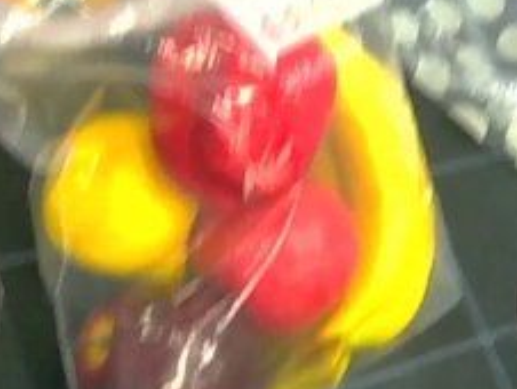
Does the yellow fruit located at (117, 216) have a width larger than 5.8 inches?
Options: Yes | No
No
